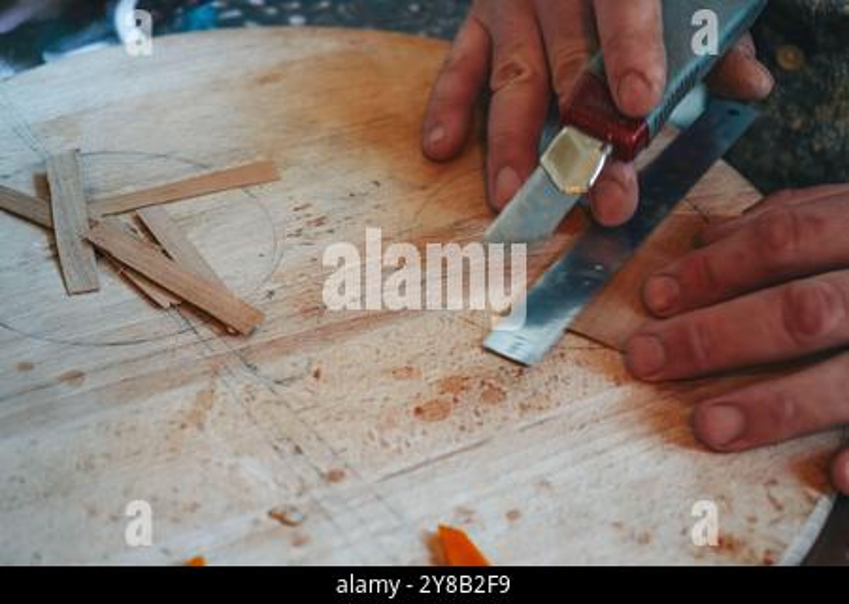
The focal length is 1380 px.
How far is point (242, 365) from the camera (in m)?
0.564
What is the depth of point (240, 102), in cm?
68.5
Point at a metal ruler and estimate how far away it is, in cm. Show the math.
Position in the image: (617, 240)
Endpoints: (504, 355), (742, 104)
Apparent span = √((742 - 504)² + (355 - 104)²) = 346 px
Real span ≈ 15.4 cm
Distance from the camera = focal length × real span / apparent span = 1380 × 15.4 / 346 = 61.4 cm
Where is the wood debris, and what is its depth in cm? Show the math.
Position in the image: (176, 278)
Endpoints: (91, 229), (259, 323)
Apparent span = √((259 - 91)² + (323 - 229)²) = 193 px
Real span ≈ 8.2 cm
Distance from the camera = focal length × real span / apparent span = 1380 × 8.2 / 193 = 58.6 cm
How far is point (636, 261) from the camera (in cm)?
61.4
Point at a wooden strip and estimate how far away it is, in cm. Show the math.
Position in the image: (189, 187)
Endpoints: (89, 210), (276, 168)
Apparent span = √((276 - 89)² + (210 - 168)²) = 192 px
Real span ≈ 8.8 cm
Distance from the camera = focal length × real span / apparent span = 1380 × 8.8 / 192 = 63.3 cm
